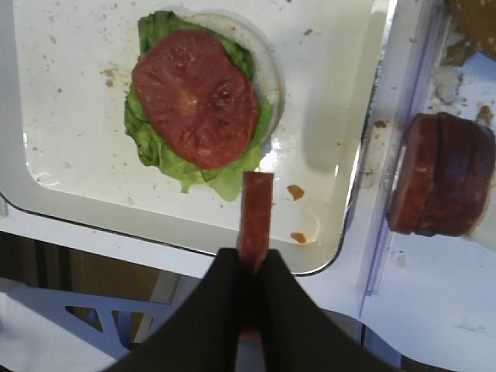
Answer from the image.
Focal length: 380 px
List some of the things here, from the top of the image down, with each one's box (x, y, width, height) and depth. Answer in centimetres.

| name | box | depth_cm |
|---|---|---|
| white tray | [0, 0, 388, 274] | 28.5 |
| green lettuce leaf | [125, 11, 148, 191] | 23.7 |

